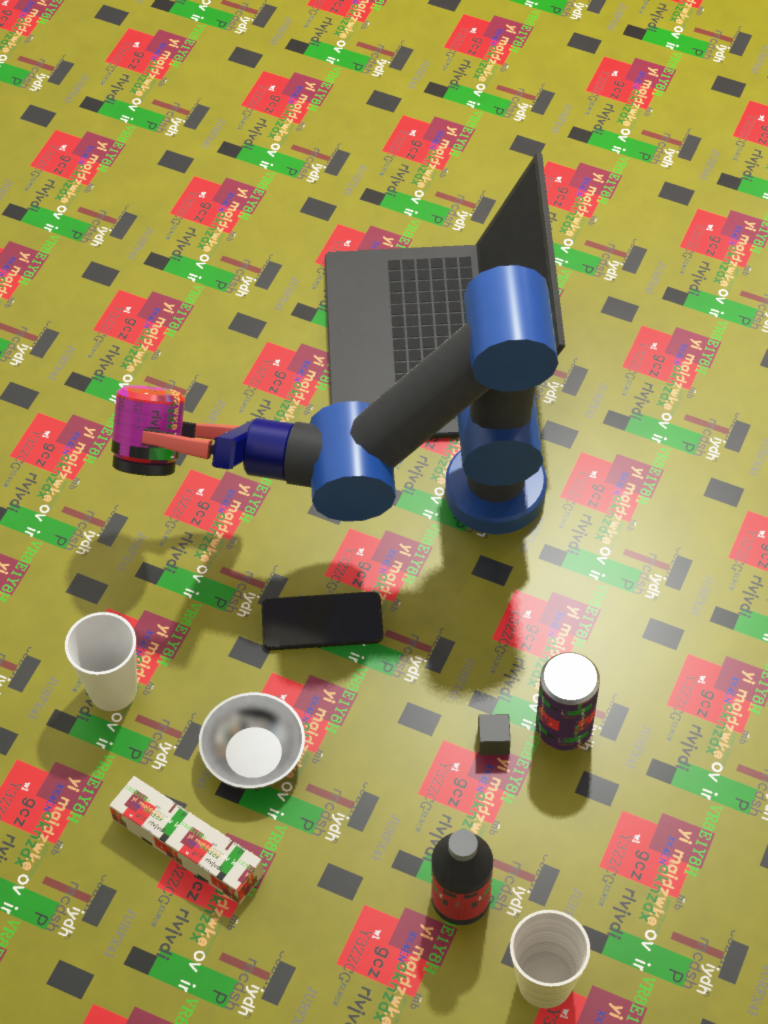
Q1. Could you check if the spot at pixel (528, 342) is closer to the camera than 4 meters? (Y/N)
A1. Y

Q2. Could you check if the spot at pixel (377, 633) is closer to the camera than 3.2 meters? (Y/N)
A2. Y

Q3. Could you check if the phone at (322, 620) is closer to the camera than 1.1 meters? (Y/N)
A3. N

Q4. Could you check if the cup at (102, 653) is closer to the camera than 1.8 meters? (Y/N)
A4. N

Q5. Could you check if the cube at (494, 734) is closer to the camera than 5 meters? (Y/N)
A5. Y

